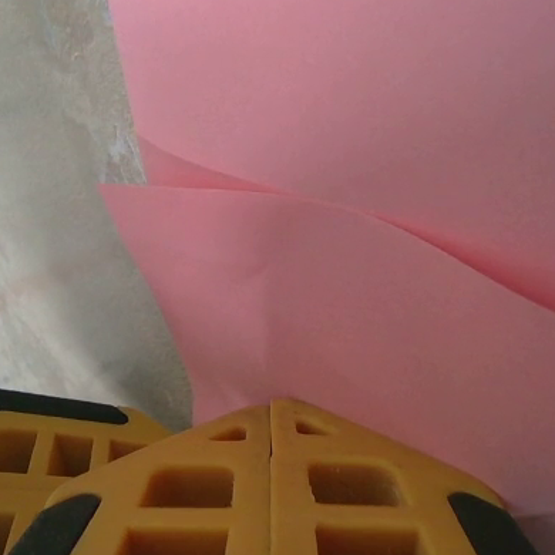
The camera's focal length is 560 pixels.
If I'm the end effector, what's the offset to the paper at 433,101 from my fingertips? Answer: Right: 0.6 inches, up: 2.3 inches, back: 0.7 inches
